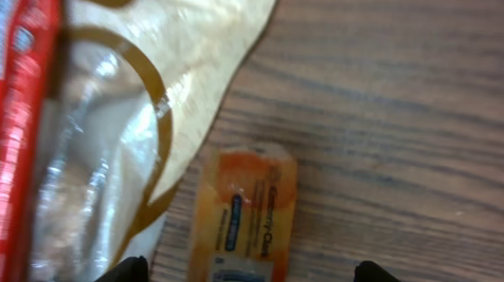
Q: is the barcode at pixel (0, 6) on the right or left of the robot hand in this shot?
[A] left [B] right
A: A
Q: Should the packet at pixel (240, 232) go down or up in the frame in order to reach the barcode at pixel (0, 6)?
[A] up [B] down
A: A
Q: Which direction, right or left, gets the barcode at pixel (0, 6) over to the packet at pixel (240, 232)?
[A] right [B] left
A: A
